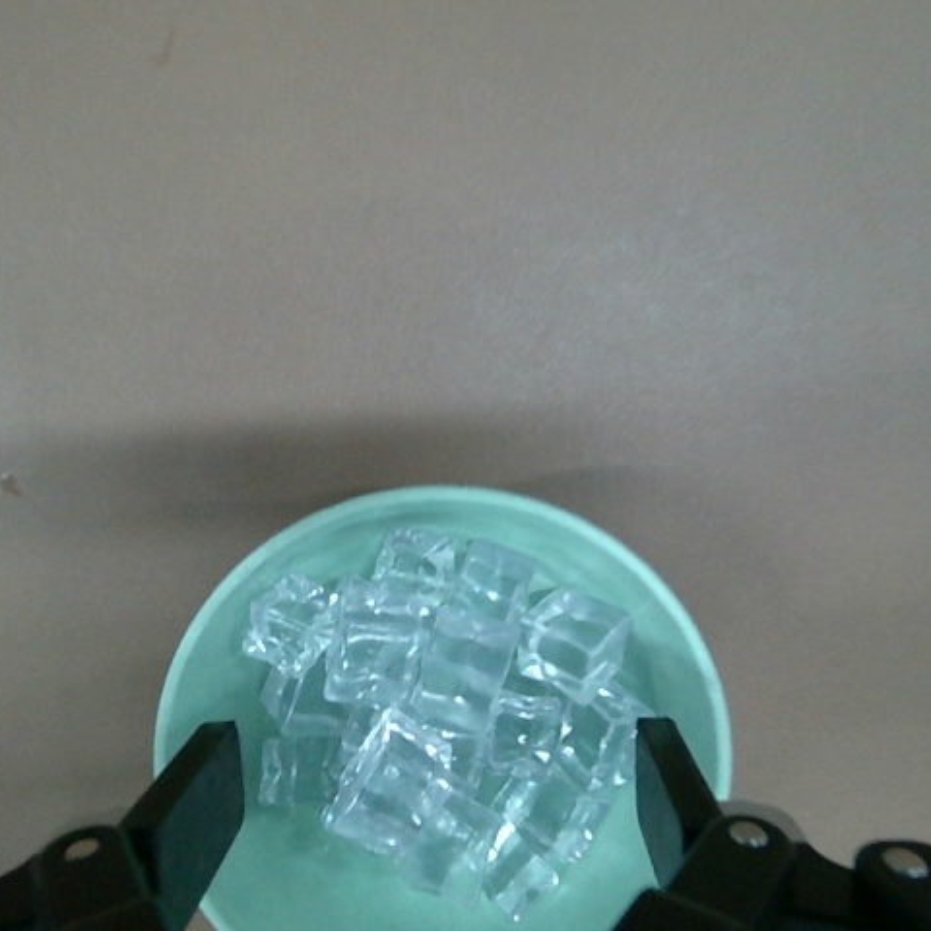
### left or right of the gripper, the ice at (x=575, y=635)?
From what I can see, right.

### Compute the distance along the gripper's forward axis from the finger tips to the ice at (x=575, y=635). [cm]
Something like 3.6 centimeters.

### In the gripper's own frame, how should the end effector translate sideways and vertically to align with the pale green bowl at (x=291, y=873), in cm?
Move the gripper 4.1 centimeters to the left and 5.2 centimeters down.

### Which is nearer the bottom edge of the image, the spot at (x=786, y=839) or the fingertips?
The spot at (x=786, y=839) is closer to the bottom edge than the fingertips.

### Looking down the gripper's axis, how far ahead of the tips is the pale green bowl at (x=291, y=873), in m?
0.029 meters ahead.

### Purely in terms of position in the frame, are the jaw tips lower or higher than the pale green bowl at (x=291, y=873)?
In the frame, the jaw tips appear higher than the pale green bowl at (x=291, y=873).

